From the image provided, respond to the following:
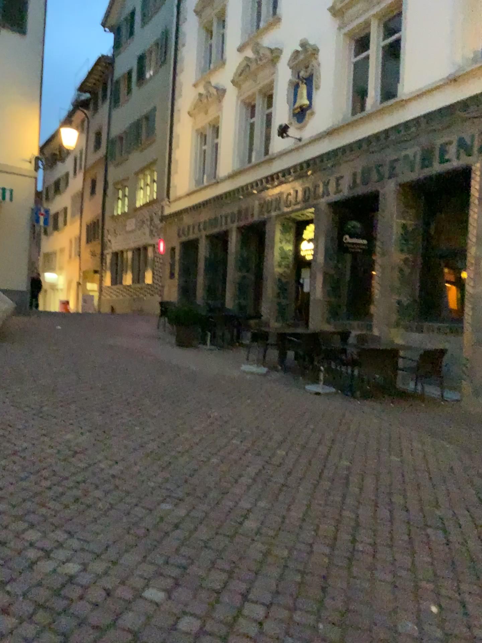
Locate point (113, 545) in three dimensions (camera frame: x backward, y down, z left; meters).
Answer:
(-2.64, 1.15, 0.63)

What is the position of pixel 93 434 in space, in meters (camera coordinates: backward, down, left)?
(-4.28, 0.97, 1.19)

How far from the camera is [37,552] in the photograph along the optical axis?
2488 mm

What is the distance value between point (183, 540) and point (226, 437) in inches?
78.9

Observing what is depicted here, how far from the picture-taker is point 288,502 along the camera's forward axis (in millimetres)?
3498

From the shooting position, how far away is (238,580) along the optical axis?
2.49 meters

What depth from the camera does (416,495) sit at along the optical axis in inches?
154

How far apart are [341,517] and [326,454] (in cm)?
134

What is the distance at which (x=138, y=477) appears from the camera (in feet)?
11.7

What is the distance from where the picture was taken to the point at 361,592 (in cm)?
251

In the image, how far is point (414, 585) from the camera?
8.61 ft

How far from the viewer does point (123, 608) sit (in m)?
2.17

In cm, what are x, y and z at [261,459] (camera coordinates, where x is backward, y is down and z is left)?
(-432, 118, -17)

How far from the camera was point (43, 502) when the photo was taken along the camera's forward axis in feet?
9.88
